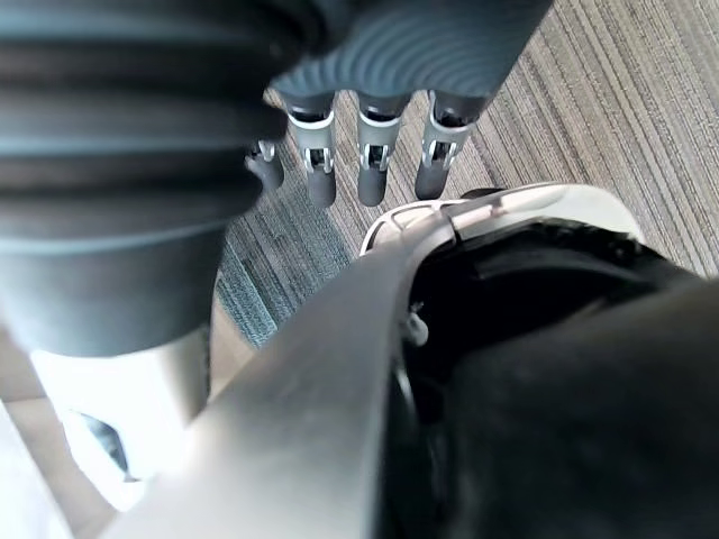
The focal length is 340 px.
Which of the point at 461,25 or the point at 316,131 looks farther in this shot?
the point at 316,131

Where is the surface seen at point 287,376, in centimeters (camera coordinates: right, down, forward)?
(-1.3, 1.9, 6.9)

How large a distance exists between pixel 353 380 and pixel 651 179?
74.1 centimetres

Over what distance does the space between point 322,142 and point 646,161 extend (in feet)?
2.21

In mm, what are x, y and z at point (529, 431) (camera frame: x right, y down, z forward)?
(27, 22, 51)

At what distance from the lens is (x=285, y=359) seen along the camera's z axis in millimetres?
74

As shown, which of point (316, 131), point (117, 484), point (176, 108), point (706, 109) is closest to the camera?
point (176, 108)

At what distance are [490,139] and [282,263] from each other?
444mm

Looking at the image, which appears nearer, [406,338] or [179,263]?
[179,263]

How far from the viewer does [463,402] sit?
60 millimetres

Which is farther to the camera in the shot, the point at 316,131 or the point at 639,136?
the point at 639,136

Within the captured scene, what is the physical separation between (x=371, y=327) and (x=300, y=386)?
1.8 centimetres

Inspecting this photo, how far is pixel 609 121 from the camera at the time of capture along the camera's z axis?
21.91 inches

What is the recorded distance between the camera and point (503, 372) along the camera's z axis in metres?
0.06

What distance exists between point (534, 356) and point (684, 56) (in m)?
0.78

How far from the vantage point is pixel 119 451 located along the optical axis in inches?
2.81

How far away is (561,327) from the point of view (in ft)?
0.22

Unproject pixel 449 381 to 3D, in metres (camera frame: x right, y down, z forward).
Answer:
(0.020, 0.019, 0.067)

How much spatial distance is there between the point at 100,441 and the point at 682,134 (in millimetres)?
811

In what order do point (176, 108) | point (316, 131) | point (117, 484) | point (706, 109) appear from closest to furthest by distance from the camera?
point (176, 108), point (117, 484), point (316, 131), point (706, 109)

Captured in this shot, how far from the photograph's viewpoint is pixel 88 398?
0.06 meters

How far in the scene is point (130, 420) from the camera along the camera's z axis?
0.07 metres

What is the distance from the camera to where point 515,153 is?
0.58 meters
